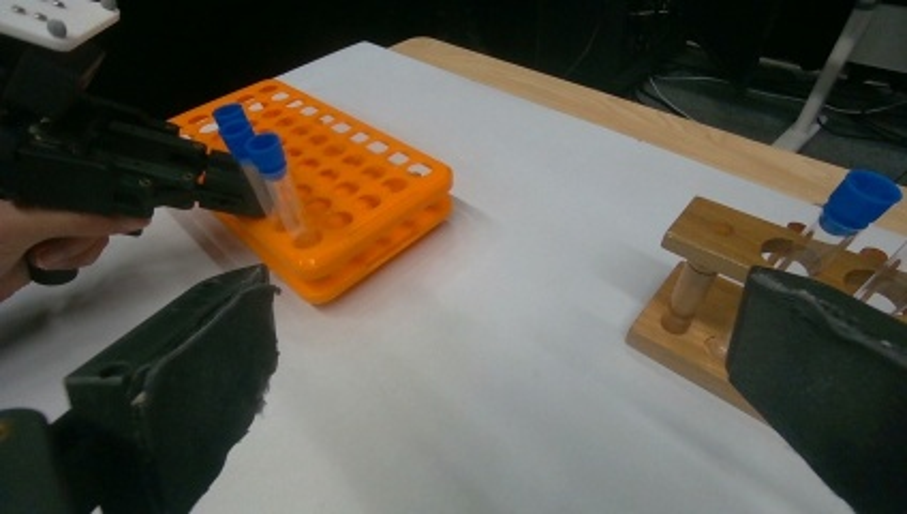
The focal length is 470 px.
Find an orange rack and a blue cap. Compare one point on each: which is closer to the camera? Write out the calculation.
Orange rack: at (373, 187), depth ≈ 30.3 cm
Blue cap: at (865, 198), depth ≈ 15.2 cm
Depths: 15.2 < 30.3
Answer: blue cap
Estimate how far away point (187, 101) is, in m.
1.01
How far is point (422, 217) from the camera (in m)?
0.32
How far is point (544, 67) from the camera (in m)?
1.57
